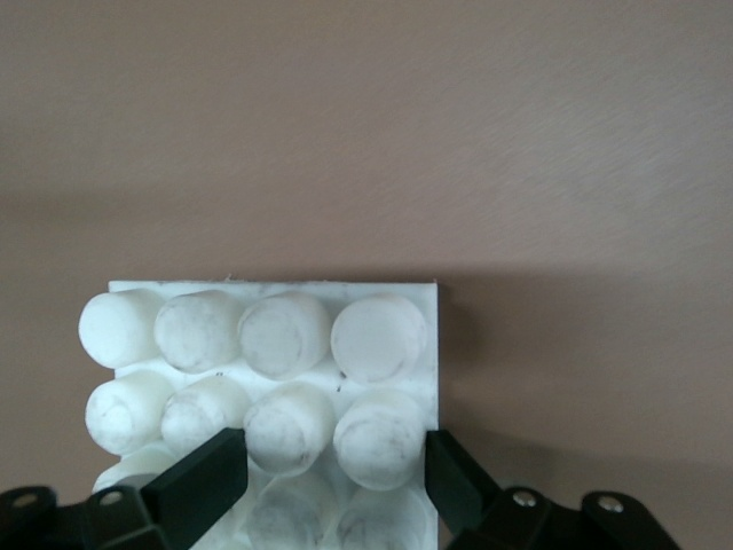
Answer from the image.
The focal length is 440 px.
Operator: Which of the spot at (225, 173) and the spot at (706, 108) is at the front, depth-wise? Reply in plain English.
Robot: The spot at (706, 108), by the look of it.
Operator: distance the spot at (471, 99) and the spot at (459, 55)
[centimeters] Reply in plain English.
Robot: About 1.4 centimeters, straight-line.
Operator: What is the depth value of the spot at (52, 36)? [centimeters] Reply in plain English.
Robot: The camera is 17.8 centimeters from the spot at (52, 36).
